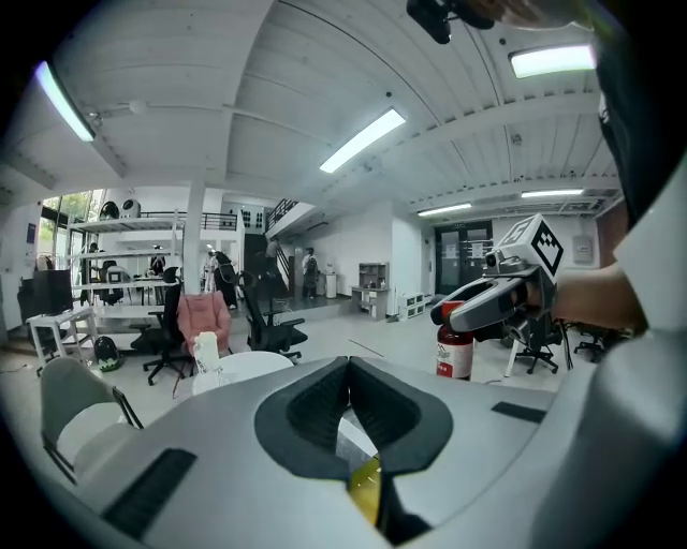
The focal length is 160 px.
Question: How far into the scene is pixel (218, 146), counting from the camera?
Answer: 4.9 feet.

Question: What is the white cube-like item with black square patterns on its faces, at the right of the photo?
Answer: It is a marker block with printed tracking patterns, mounted on a hand-held gripper.

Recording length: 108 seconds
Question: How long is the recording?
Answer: The recording is 108 seconds long.

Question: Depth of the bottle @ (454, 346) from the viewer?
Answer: 0.5 feet.

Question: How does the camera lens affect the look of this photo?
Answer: The wide fisheye lens bends straight lines and leaves the corners dark.

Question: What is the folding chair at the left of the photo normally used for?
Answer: Sitting on

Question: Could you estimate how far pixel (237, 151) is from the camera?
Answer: 5.7 feet.

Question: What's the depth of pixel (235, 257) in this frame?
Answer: 16.0 feet.

